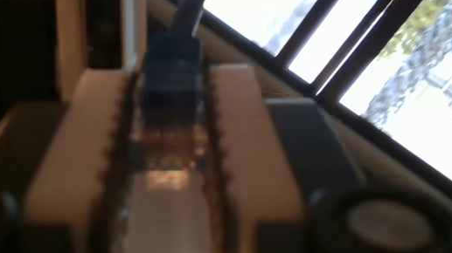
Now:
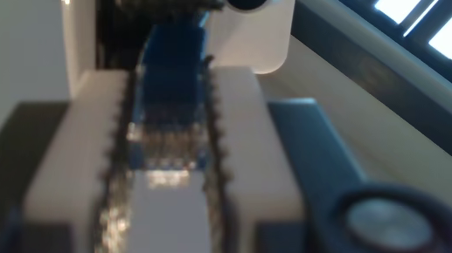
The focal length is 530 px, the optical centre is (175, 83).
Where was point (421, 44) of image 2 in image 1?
[333, 102]
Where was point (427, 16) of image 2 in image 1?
[336, 74]
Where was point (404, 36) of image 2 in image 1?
[316, 95]
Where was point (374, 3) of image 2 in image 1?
[287, 65]
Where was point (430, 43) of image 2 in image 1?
[340, 101]
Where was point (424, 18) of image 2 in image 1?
[334, 77]
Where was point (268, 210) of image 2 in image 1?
on the gripper
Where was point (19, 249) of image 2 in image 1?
on the gripper
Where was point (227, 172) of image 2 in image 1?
on the gripper
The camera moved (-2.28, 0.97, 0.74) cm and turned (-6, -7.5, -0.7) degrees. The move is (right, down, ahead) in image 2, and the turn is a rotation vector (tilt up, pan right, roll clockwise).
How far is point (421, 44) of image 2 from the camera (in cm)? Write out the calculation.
Match in image 1: (333, 102)
Lens distortion: small
Corrected for the turn = (333, 102) rotated by (6, 7.5, 0.7) degrees = (413, 48)
Shift in x = 413 - 421 = -8 px, too small to triangulate
Estimated depth ≈ 216.4 cm
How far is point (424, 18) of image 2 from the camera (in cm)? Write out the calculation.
Match in image 1: (334, 77)
Lens distortion: small
Corrected for the turn = (334, 77) rotated by (6, 7.5, 0.7) degrees = (415, 22)
Shift in x = 415 - 424 = -9 px, too small to triangulate
Estimated depth ≈ 214.6 cm
